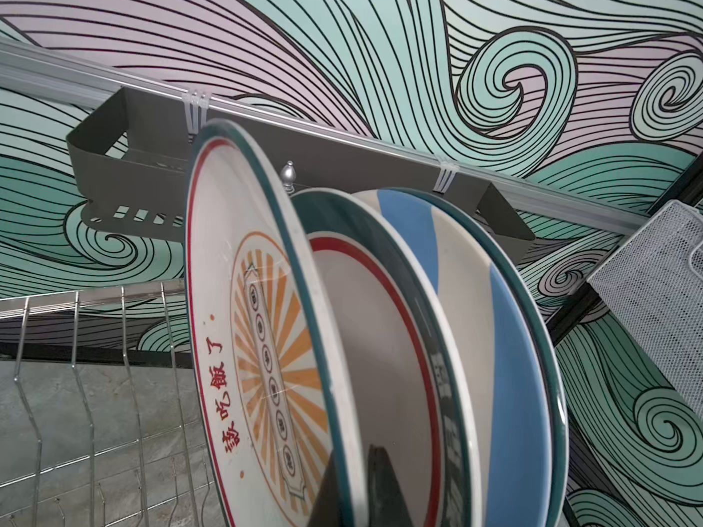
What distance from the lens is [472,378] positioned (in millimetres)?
127

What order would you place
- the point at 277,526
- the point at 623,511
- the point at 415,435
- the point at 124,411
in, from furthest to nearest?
the point at 623,511 > the point at 124,411 > the point at 277,526 > the point at 415,435

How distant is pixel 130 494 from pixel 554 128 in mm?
673

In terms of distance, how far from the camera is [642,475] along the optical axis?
1.671ft

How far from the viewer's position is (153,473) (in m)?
0.43

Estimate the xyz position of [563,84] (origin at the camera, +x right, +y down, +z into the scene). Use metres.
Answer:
(0.247, -0.195, 0.394)

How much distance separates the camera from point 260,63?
1.133 ft

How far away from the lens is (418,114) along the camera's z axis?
396mm

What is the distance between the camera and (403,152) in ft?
1.30

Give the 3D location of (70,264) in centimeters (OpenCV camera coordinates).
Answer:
(-37.6, 0.2, 46.1)

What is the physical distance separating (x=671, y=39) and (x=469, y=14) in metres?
0.24

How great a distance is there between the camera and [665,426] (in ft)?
1.61

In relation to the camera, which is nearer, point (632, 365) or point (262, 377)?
point (262, 377)

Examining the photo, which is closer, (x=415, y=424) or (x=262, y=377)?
(x=415, y=424)

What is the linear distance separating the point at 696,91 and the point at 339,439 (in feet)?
1.98

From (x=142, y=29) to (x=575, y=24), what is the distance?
429mm

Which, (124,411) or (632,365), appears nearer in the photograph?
(124,411)

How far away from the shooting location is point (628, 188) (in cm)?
49.5

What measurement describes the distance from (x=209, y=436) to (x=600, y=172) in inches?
22.00

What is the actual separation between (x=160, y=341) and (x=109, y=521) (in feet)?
0.78

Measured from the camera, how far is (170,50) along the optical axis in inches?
13.00

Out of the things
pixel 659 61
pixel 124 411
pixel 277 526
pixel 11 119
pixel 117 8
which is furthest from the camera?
pixel 124 411

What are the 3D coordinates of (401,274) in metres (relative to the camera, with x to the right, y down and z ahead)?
(0.018, 0.004, 0.116)
